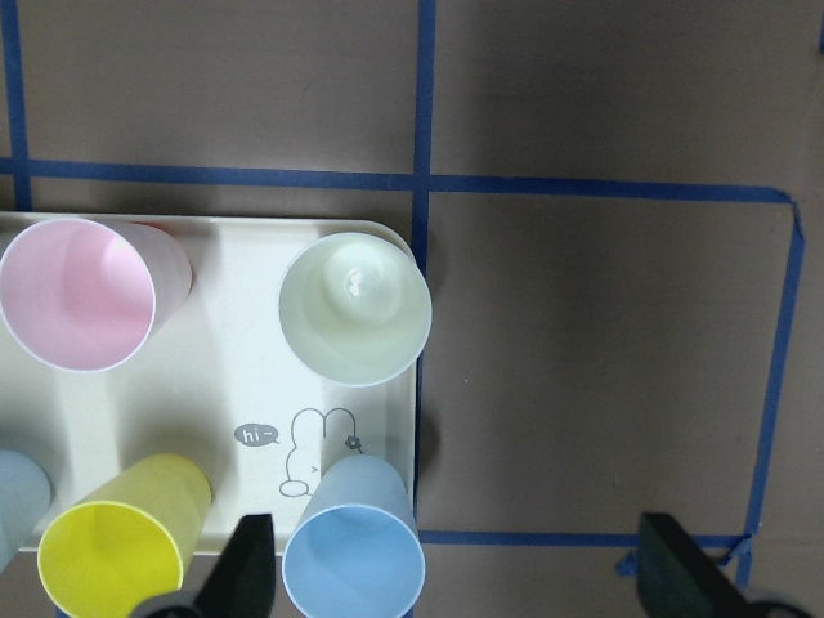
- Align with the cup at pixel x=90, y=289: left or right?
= left
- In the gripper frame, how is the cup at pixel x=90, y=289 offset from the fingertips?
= 7.9 in left, 1.9 in up, 7.5 in forward
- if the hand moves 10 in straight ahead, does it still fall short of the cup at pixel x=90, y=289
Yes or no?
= no
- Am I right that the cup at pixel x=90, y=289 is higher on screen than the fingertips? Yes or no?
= yes
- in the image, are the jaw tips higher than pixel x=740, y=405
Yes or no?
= no
